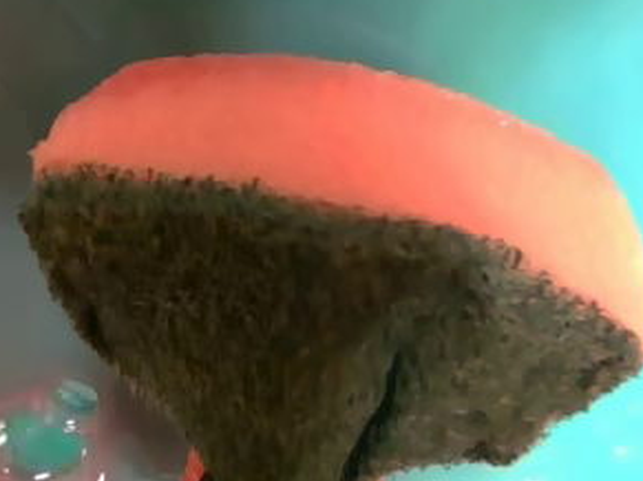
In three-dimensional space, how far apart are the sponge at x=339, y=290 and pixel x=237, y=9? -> 53 millimeters.
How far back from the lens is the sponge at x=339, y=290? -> 65 millimeters.
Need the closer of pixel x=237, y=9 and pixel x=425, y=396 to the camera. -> Pixel x=425, y=396.
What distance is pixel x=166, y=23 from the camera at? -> 99 millimeters.
